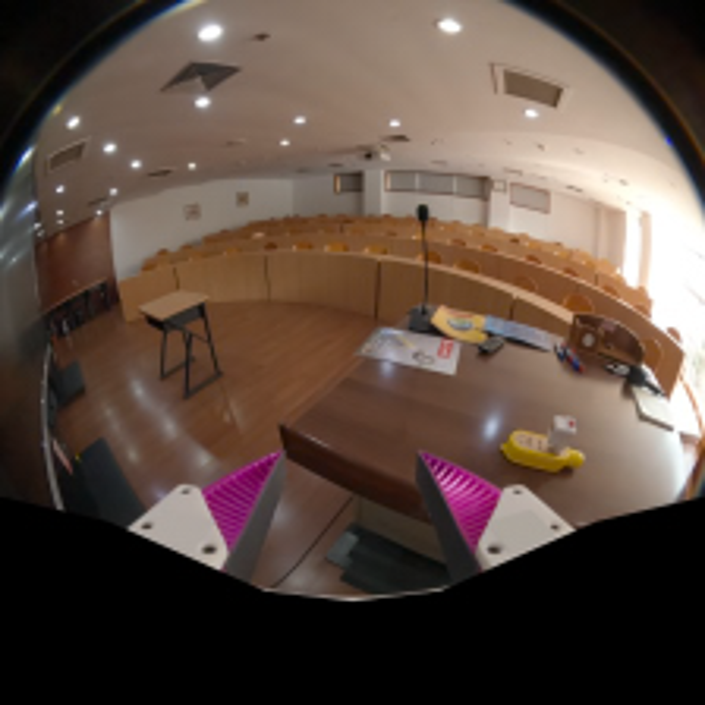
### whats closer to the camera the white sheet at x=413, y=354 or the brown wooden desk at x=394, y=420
brown wooden desk

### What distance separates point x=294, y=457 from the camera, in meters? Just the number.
0.566

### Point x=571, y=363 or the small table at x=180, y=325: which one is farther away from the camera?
small table at x=180, y=325

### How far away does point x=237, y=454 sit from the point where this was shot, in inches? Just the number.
60.5

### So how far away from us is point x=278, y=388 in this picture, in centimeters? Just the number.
216.4

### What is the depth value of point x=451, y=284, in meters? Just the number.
2.544

